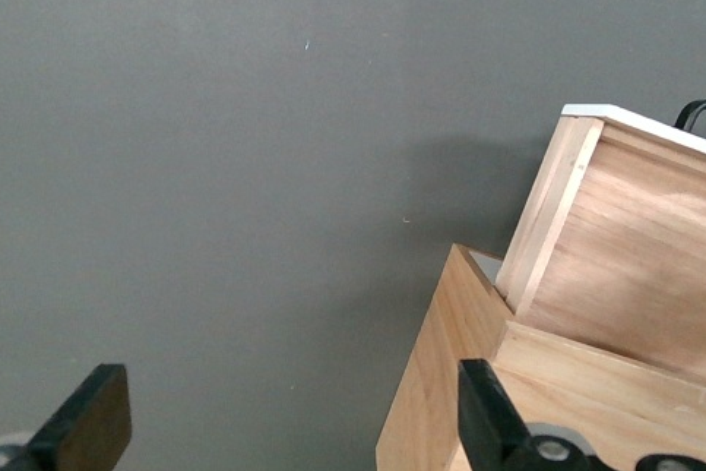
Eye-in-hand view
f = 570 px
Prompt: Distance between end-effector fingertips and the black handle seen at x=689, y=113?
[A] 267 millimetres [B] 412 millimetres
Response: B

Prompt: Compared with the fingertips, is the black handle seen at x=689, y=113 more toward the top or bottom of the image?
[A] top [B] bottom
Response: A

